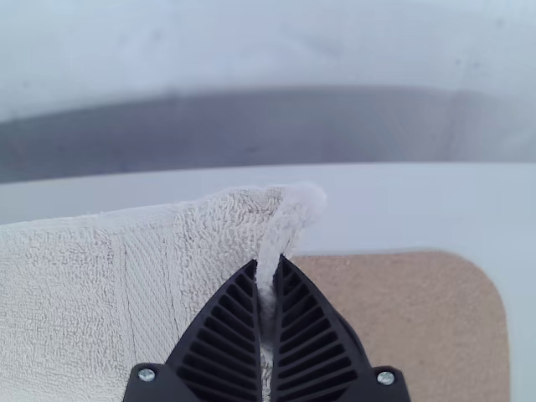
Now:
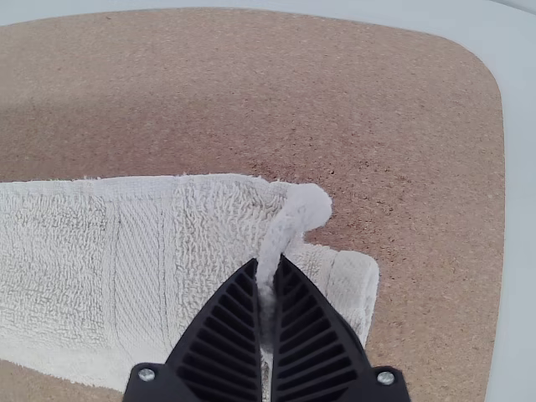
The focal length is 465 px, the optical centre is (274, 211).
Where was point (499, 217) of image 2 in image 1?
out of view
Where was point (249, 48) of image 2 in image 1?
hidden
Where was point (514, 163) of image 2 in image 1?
[524, 382]
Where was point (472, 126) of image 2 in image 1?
[481, 361]
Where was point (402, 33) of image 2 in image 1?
[392, 256]
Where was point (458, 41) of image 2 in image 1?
[455, 243]
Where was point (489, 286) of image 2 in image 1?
out of view
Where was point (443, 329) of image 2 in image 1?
out of view
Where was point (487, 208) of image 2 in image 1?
out of view
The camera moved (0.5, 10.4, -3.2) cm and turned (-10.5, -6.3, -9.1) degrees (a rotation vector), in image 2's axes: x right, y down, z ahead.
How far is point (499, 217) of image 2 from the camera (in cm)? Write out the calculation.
Match in image 1: out of view, so can't triangulate
Depth by eye ≈ 21.3 cm
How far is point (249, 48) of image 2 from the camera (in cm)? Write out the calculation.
Match in image 1: hidden, so can't triangulate
Depth by eye ≈ 26.3 cm
